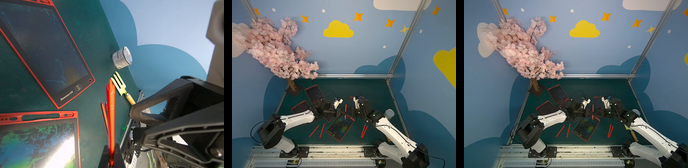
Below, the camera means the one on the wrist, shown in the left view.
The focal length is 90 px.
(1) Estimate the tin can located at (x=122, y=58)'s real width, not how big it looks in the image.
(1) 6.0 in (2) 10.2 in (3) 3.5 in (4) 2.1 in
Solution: (3)
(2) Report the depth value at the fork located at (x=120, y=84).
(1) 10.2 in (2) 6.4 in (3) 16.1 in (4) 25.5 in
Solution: (3)
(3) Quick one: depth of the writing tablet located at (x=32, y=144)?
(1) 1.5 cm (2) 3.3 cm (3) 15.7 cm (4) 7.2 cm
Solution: (3)
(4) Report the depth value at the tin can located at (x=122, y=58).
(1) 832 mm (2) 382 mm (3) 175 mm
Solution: (2)
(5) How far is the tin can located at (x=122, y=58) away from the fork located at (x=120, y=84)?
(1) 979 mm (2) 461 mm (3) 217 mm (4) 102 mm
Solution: (4)
